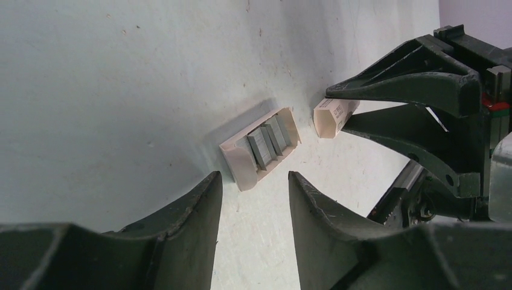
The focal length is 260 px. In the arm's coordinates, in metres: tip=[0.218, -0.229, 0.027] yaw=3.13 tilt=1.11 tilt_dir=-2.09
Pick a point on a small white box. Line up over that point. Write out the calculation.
Small white box: at (333, 112)
Where the gripper would land: (244, 175)
Gap right in the picture: about 0.093 m
Gap up in the picture: about 0.047 m
Picture right, in the arm's axes = (cos(yaw), sin(yaw)) = (cos(3.13), sin(3.13)) = (-1.000, 0.012)
Picture up, in the arm's axes = (-sin(yaw), cos(yaw)) = (-0.012, -1.000)
Move = gap right * picture right + gap up * picture up = 0.093 * (-1.000, 0.012) + 0.047 * (-0.012, -1.000) = (-0.094, -0.046) m
Goal = tip + move = (0.218, -0.229) + (-0.094, -0.046) = (0.124, -0.275) m
Distance to move = sqrt((-0.094)^2 + (-0.046)^2) = 0.105 m
Lined up before moving (within 0.02 m)? 0.105 >= 0.02, so no
